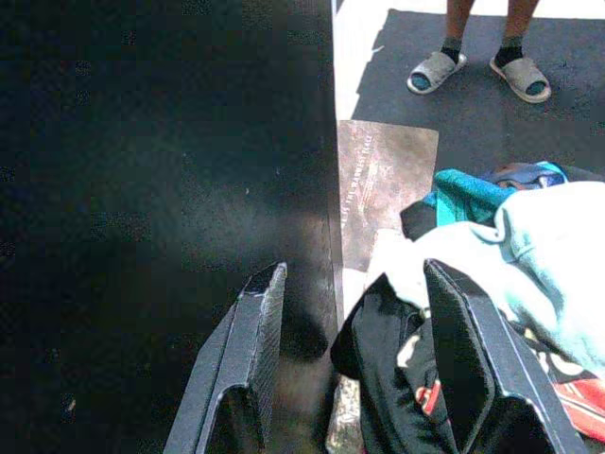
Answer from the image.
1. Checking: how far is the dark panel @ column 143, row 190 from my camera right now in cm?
around 12.6cm
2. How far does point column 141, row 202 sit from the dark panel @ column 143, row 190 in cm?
around 0.4cm
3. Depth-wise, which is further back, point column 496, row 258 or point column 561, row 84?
point column 561, row 84
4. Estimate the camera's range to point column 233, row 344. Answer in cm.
around 7.6cm
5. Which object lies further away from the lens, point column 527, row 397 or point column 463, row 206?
point column 463, row 206
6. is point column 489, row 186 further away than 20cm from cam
yes
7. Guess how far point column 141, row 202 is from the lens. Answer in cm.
around 12.6cm
